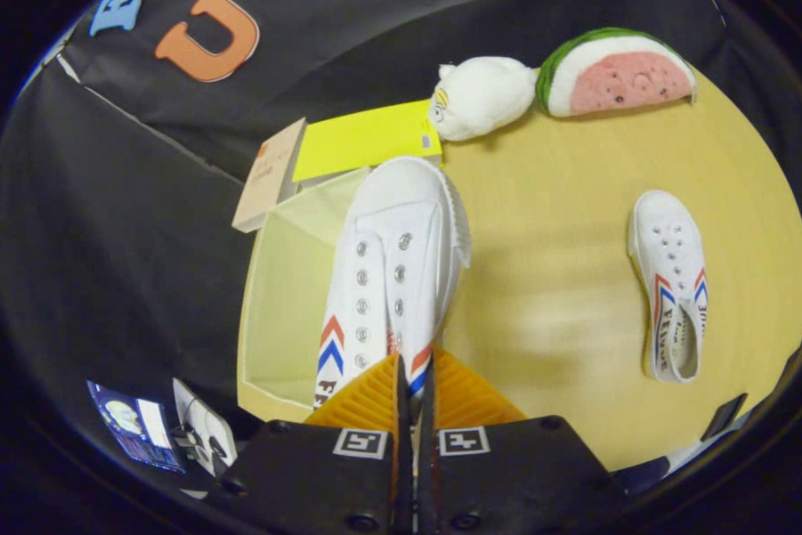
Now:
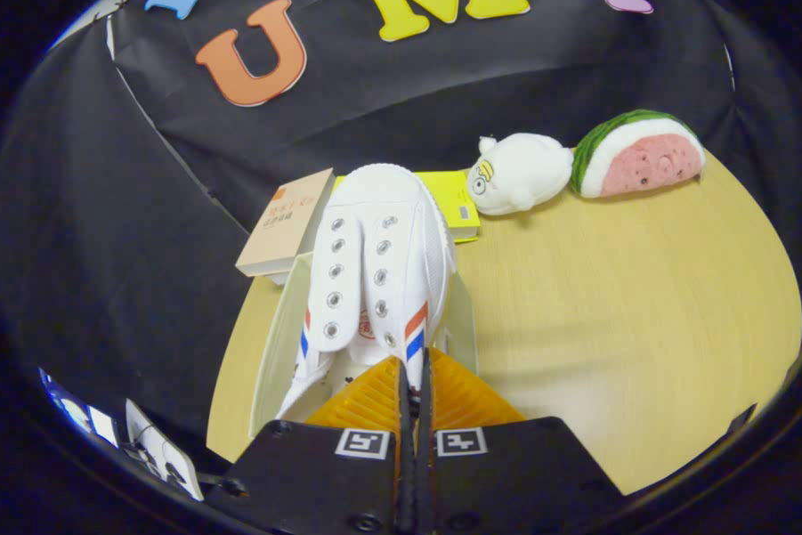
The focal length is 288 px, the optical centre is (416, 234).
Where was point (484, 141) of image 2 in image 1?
[443, 69]
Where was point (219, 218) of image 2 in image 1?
[221, 182]
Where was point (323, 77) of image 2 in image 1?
[279, 39]
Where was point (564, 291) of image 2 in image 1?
[528, 216]
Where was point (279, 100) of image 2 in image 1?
[244, 67]
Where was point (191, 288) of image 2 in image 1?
[208, 253]
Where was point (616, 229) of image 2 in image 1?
[590, 149]
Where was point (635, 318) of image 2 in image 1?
[606, 247]
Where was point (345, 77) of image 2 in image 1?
[299, 32]
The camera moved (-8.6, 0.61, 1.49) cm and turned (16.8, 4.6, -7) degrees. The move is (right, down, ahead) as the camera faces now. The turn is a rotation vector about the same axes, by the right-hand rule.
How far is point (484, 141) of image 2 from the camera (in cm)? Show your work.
In image 1: (443, 69)
Lens distortion: too large to triangulate
Depth: about 50.4 cm
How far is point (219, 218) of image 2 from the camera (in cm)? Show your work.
In image 1: (221, 182)
Lens distortion: too large to triangulate
Depth: about 75.8 cm
